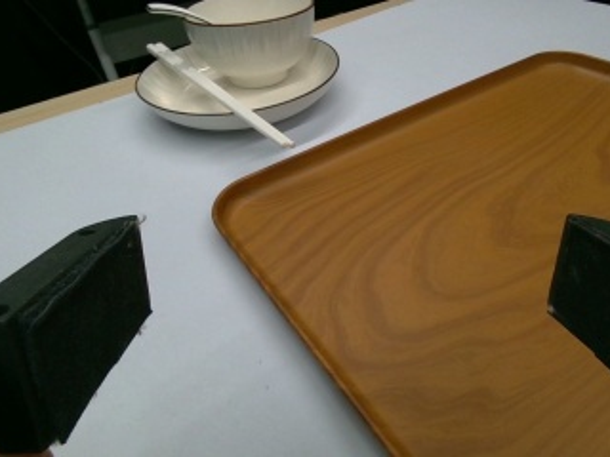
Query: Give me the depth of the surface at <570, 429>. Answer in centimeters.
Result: 15.4 cm
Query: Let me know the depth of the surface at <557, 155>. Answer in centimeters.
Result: 28.3 cm
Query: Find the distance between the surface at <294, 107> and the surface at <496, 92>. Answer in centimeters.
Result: 18.3 cm
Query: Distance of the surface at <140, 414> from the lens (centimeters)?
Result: 17.1 cm
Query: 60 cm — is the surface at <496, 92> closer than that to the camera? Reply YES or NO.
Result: YES
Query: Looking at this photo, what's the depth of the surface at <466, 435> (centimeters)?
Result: 15.5 cm
